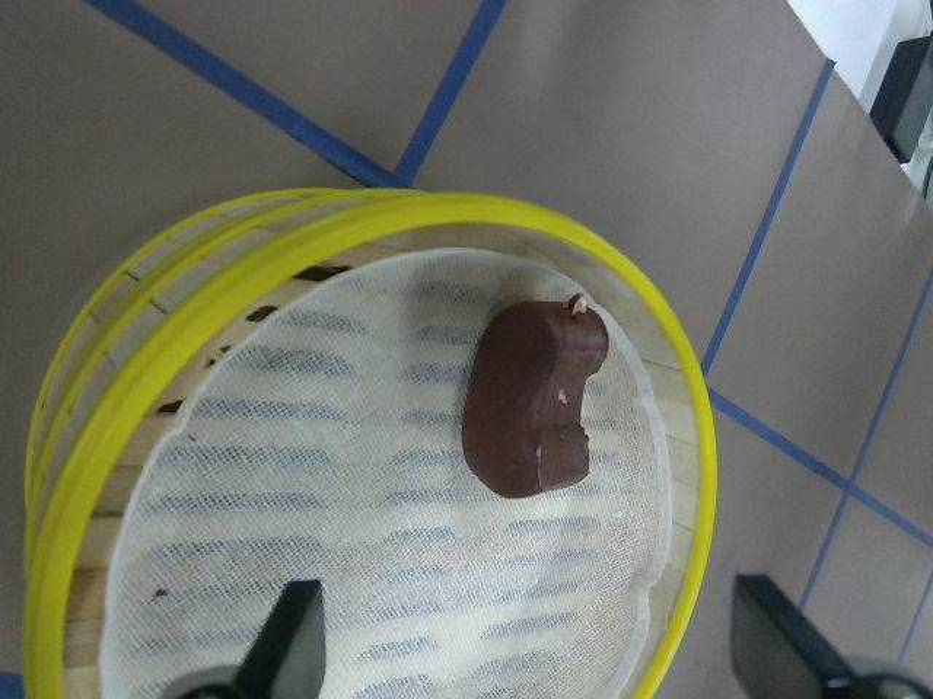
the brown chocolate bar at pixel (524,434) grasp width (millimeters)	37
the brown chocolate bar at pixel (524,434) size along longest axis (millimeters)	65
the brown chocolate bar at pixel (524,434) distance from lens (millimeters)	216
